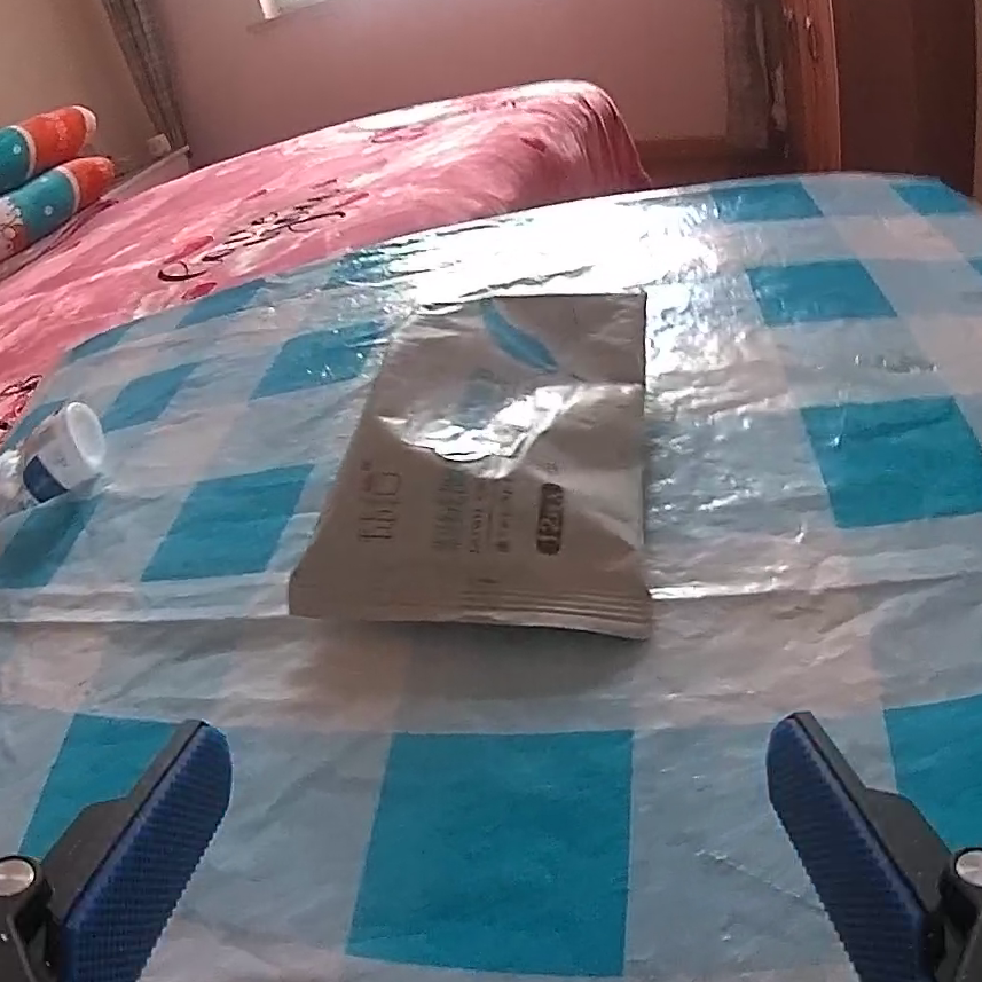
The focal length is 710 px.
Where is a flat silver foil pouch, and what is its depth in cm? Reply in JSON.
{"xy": [489, 486], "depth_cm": 18.2}
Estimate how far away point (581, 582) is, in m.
0.171
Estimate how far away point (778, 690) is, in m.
0.148
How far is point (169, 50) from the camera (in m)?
2.200
